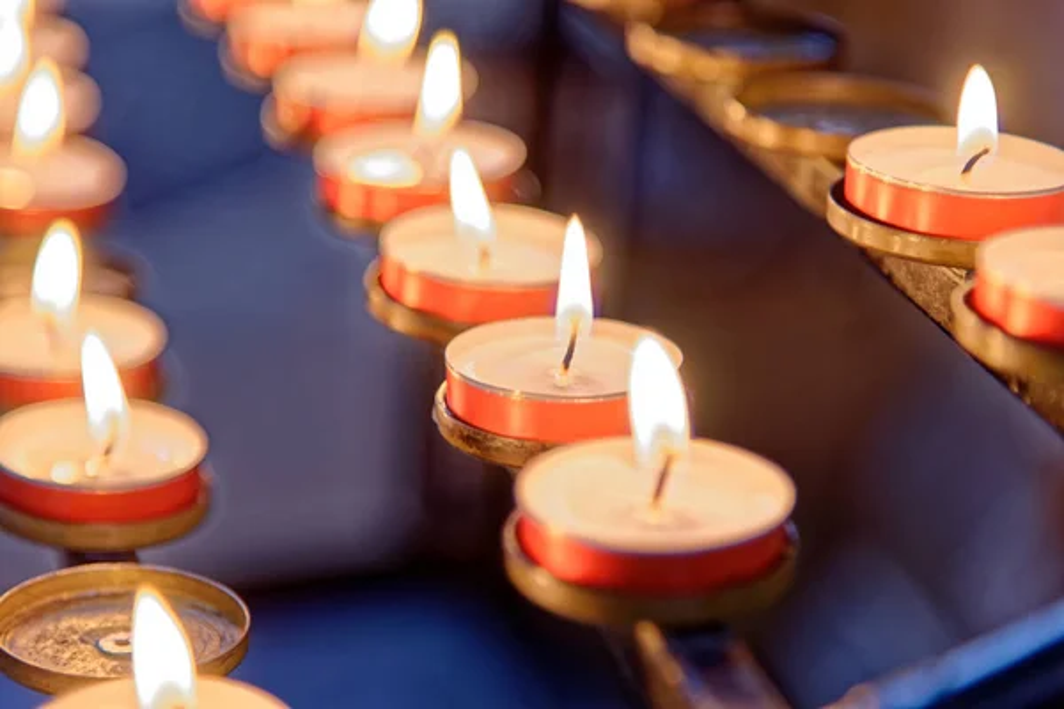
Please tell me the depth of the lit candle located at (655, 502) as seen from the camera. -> 38.6 cm
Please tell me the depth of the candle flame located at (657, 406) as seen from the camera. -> 38.5 cm
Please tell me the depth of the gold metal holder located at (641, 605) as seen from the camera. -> 36.5 cm
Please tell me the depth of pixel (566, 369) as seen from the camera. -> 43.5 cm
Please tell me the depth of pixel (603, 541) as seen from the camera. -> 36.6 cm
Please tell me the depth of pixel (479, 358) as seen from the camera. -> 44.2 cm
